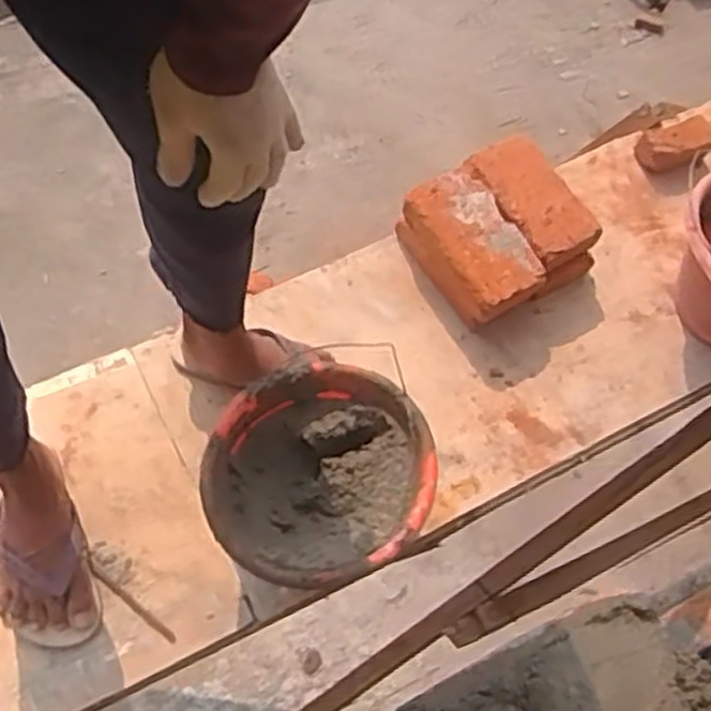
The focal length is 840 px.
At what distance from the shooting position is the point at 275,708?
2.03 m

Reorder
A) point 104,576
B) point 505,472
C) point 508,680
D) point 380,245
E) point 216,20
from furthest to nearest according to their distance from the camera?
point 380,245
point 505,472
point 104,576
point 216,20
point 508,680

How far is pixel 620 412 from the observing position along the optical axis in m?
1.11

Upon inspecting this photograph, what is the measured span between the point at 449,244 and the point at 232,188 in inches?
18.43

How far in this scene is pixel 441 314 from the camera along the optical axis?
3.844ft

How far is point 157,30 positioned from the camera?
1.937 ft

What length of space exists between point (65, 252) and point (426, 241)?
6.421 feet

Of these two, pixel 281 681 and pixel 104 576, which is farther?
pixel 281 681

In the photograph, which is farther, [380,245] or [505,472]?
[380,245]

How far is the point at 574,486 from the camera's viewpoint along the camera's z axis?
2.33 meters

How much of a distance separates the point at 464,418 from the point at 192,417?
352mm

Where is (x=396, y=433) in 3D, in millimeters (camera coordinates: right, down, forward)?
(46, 86, 934)

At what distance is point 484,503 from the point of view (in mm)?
1042

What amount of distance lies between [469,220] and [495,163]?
110mm

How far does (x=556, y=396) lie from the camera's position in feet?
3.72

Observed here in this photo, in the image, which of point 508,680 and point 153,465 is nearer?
point 508,680

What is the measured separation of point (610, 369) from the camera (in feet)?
3.77

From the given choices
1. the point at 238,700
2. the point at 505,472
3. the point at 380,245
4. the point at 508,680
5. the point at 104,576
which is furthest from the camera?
the point at 238,700

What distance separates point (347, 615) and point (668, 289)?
1310 mm

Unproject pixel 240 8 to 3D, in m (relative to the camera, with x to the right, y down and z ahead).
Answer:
(-0.069, -0.207, 0.506)

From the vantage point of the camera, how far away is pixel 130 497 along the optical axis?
101.6 centimetres

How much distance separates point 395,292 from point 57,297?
1.87 metres

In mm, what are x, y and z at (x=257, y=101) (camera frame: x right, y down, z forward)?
(-73, -189, 630)
